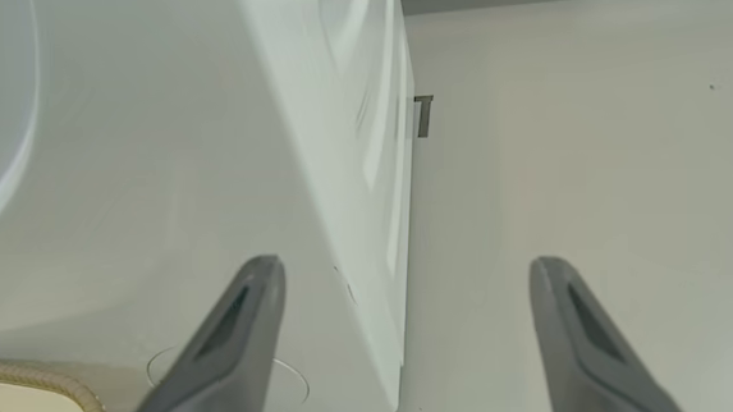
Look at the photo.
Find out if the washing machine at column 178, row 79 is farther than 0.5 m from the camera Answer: no
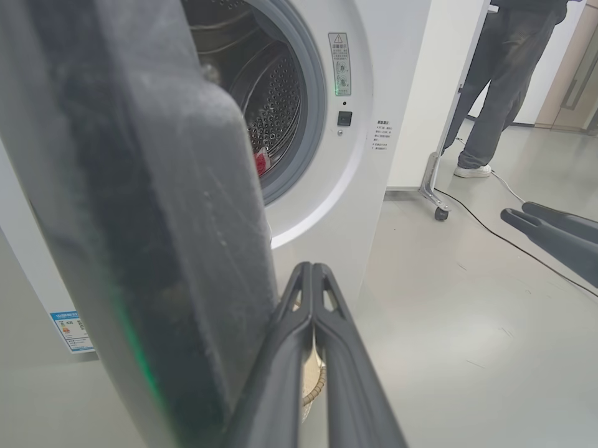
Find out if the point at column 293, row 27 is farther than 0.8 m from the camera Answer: no
